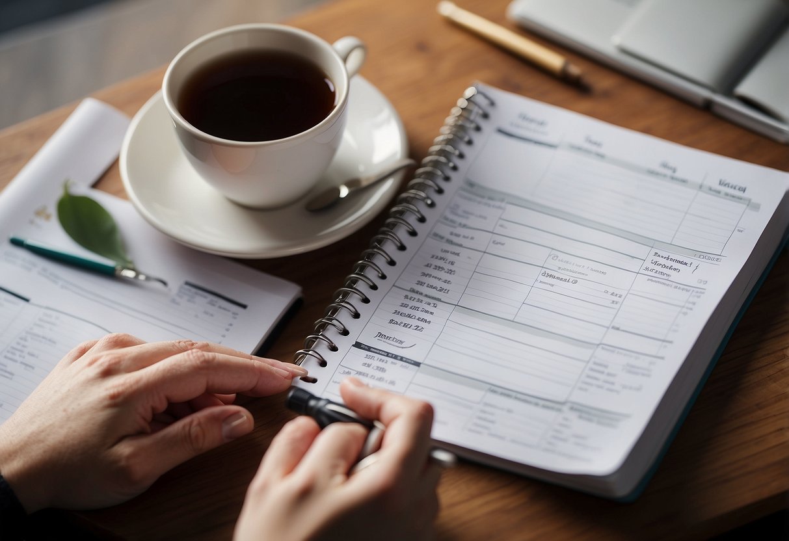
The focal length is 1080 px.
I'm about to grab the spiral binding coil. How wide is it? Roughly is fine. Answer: The spiral binding coil: about 2 cm.
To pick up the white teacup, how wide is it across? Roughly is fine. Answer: 10 cm wide.
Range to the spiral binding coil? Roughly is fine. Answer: 56 cm or so.
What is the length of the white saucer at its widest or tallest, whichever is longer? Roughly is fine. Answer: Approximately 15 cm.
